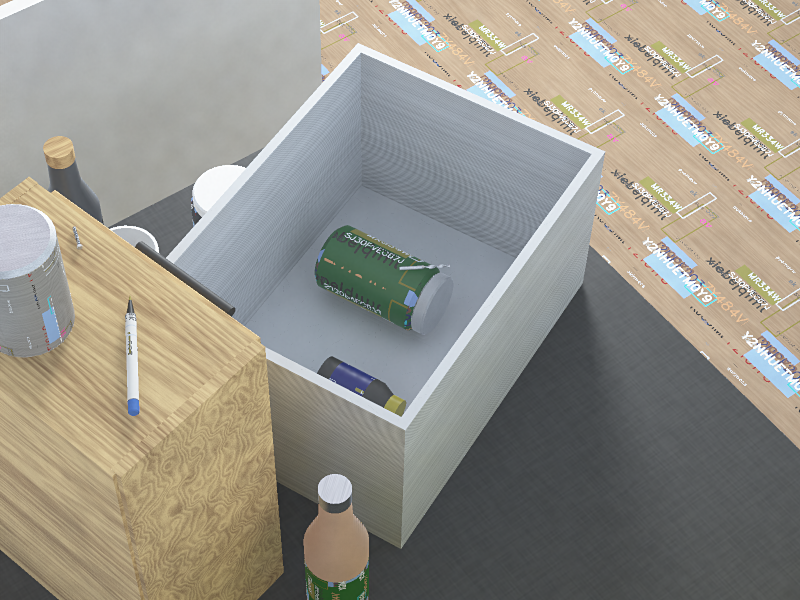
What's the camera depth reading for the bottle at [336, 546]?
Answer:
Roughly 1.47 meters
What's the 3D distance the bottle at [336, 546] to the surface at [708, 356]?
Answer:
Roughly 1.43 meters
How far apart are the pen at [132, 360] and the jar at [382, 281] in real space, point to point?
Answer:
Roughly 0.51 meters
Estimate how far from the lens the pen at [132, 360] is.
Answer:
Roughly 1.31 meters
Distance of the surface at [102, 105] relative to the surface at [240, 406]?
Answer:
Roughly 0.85 meters
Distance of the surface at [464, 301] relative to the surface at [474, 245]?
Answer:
Roughly 0.08 meters
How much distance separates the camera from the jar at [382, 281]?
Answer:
Roughly 1.77 meters
